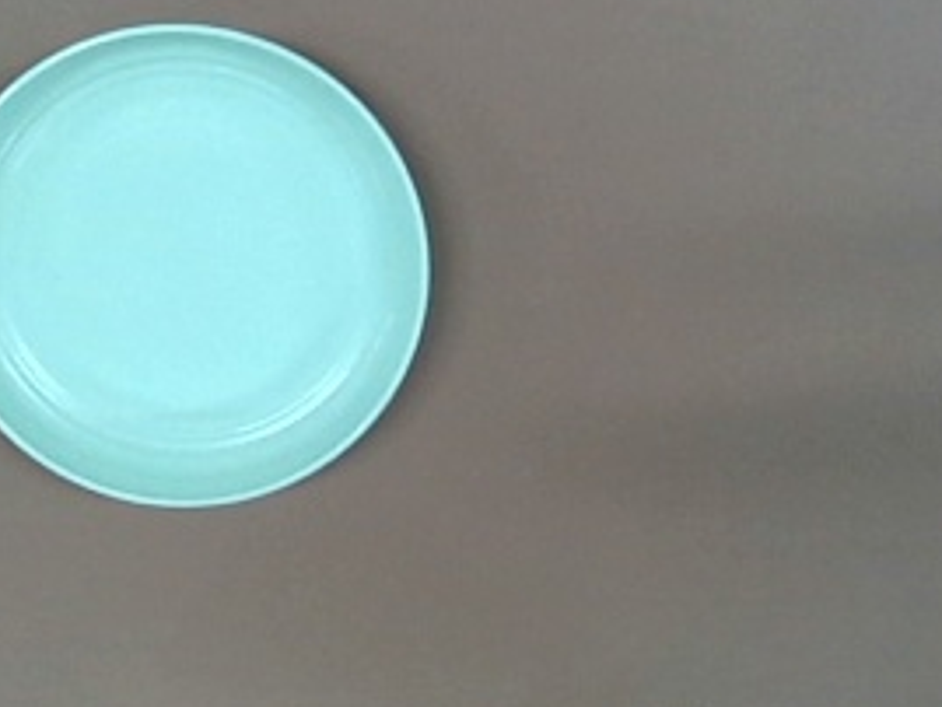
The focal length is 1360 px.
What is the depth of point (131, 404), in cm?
57.4
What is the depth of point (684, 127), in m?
0.56
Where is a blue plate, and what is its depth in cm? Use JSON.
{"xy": [176, 225], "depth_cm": 55.8}
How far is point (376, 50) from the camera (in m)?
0.55
